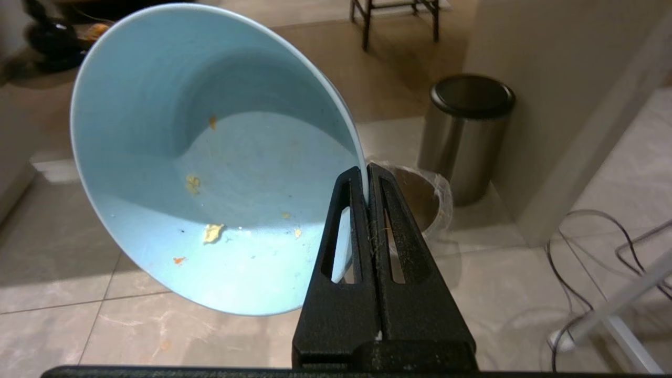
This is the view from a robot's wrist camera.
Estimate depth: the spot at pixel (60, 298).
33.9 in or so.
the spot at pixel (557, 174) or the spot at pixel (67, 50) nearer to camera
The spot at pixel (557, 174).
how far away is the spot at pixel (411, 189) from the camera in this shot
The camera is 26.9 in from the spot at pixel (411, 189).
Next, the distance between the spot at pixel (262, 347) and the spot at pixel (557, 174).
It comes to 29.9 in.
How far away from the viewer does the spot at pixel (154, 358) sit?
Roughly 29.3 in from the viewpoint.
